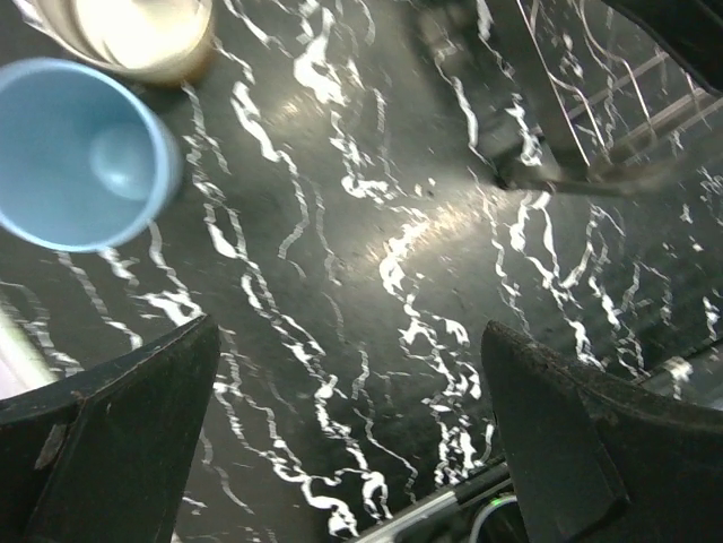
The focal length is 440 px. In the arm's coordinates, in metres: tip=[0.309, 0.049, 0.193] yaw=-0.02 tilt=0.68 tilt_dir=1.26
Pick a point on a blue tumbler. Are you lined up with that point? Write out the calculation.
Blue tumbler: at (92, 163)
Going straight down, the gripper lands at: (295, 247)
Gap right in the image ≈ -0.127 m
Gap up in the image ≈ 0.058 m
Image right, in the arm's axes = (cos(yaw), sin(yaw)) = (cos(-0.02), sin(-0.02)) = (1.000, -0.020)
Image up, in the arm's axes = (-sin(yaw), cos(yaw)) = (0.020, 1.000)
Move = gap right × image right + gap up × image up = -0.127 × (1.000, -0.020) + 0.058 × (0.020, 1.000) = (-0.126, 0.061) m
New position = tip + move = (0.309, 0.049) + (-0.126, 0.061) = (0.183, 0.110) m
Length of the move = √((-0.126)² + 0.061²) = 0.140 m
Lined up (within 0.02 m)? 0.140 ≥ 0.02, so no
